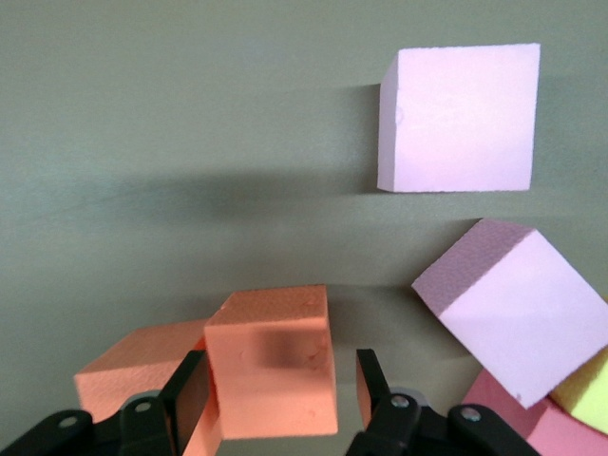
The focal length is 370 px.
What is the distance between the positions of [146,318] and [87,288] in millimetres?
44

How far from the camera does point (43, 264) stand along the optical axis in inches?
9.54

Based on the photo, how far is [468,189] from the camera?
0.165 m

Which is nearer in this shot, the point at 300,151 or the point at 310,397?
the point at 310,397

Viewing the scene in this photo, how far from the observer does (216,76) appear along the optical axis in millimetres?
219

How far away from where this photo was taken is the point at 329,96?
0.710ft

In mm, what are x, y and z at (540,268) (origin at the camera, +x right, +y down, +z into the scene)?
(105, 17, 163)

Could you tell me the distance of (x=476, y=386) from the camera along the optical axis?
22.6 centimetres

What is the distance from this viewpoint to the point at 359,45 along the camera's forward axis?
0.211 m

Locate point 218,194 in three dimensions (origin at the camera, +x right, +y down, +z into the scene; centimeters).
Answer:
(-5.4, -2.2, 22.8)

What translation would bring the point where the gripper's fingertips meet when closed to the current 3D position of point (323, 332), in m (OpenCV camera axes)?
(0.019, -0.012, 0.009)

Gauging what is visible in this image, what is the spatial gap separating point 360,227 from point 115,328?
17.5 cm

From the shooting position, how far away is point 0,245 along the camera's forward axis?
0.796 ft

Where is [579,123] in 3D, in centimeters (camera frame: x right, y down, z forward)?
(15.7, -6.1, 20.9)

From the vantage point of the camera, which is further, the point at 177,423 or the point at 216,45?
the point at 216,45

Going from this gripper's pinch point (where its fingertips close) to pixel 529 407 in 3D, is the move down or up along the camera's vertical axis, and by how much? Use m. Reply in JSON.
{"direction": "down", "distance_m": 0.024}

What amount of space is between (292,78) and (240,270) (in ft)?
0.397

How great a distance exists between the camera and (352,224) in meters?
0.225

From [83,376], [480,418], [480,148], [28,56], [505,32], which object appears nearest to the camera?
[480,418]

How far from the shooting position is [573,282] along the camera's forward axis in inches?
6.39

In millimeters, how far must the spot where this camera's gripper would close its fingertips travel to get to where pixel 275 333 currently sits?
15

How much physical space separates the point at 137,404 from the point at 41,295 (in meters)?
0.184

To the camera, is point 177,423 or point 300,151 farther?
point 300,151

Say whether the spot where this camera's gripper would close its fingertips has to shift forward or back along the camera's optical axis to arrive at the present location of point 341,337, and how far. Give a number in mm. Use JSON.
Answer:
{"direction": "forward", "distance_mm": 70}

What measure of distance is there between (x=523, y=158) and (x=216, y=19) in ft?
0.602

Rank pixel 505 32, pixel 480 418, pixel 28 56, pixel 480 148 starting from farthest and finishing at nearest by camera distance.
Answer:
pixel 28 56, pixel 505 32, pixel 480 148, pixel 480 418

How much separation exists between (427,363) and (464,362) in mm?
23
